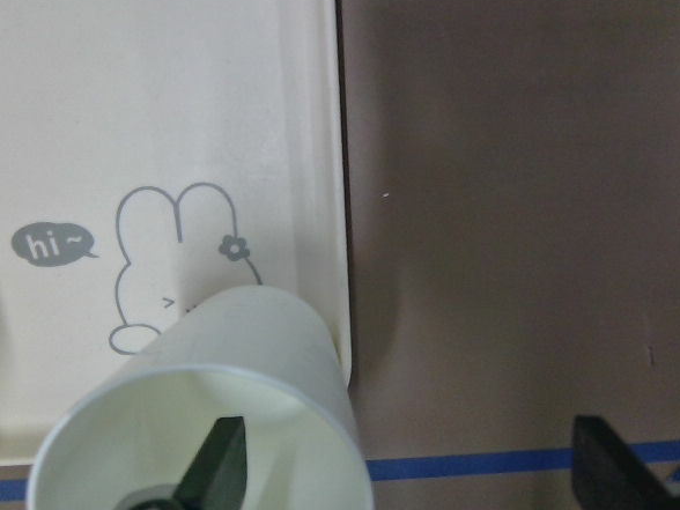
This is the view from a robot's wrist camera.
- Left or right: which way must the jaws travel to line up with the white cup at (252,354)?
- My answer: left.
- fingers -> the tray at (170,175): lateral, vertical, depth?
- Estimate: 8.3 centimeters left, 7.5 centimeters up and 3.4 centimeters forward.
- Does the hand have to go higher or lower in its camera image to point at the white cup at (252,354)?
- The answer is up.
